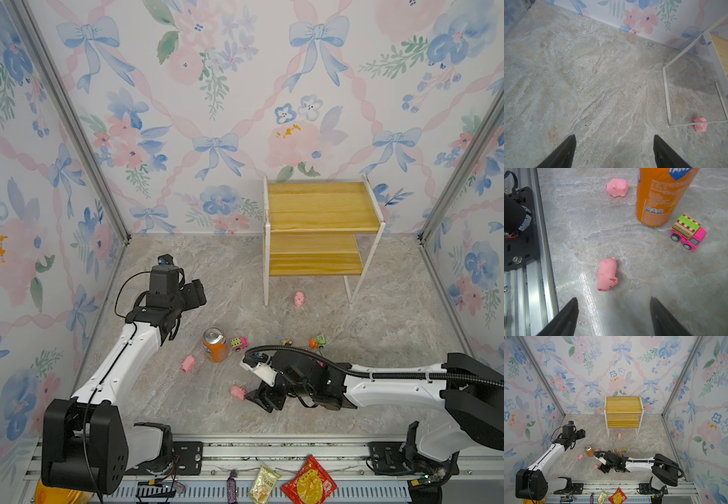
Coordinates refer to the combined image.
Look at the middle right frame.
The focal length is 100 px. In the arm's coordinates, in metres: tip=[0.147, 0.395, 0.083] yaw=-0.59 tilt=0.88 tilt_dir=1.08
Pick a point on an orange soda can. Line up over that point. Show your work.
Orange soda can: pixel (663, 189)
Where the gripper would land: (618, 298)
Gap right in the image ~ 0.060 m
Gap up in the image ~ 0.108 m
Image right, in the arm's axes = (cos(yaw), sin(yaw)) = (cos(-0.59), sin(-0.59)) = (0.831, -0.556)
Image up, in the arm's axes = (-sin(yaw), cos(yaw)) = (0.556, 0.831)
Move = gap right * image right + gap up * image up = 0.060 * (0.831, -0.556) + 0.108 * (0.556, 0.831) = (0.110, 0.056) m
Goal = tip + move = (0.147, 0.395) + (0.110, 0.056) = (0.257, 0.451) m
Distance to move = sqrt(0.110**2 + 0.056**2) = 0.123 m
Lined up to begin with (within 0.02 m)? 0.123 >= 0.02, so no
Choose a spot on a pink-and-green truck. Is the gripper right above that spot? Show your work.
Pink-and-green truck: pixel (688, 232)
Where the gripper would land: (618, 298)
Gap right in the image ~ 0.107 m
Gap up in the image ~ 0.083 m
Image right, in the arm's axes = (cos(yaw), sin(yaw)) = (cos(-0.59), sin(-0.59)) = (0.831, -0.556)
Image up, in the arm's axes = (-sin(yaw), cos(yaw)) = (0.556, 0.831)
Move = gap right * image right + gap up * image up = 0.107 * (0.831, -0.556) + 0.083 * (0.556, 0.831) = (0.135, 0.009) m
Goal = tip + move = (0.147, 0.395) + (0.135, 0.009) = (0.282, 0.404) m
Distance to move = sqrt(0.135**2 + 0.009**2) = 0.135 m
Lined up (within 0.02 m)? 0.135 >= 0.02, so no
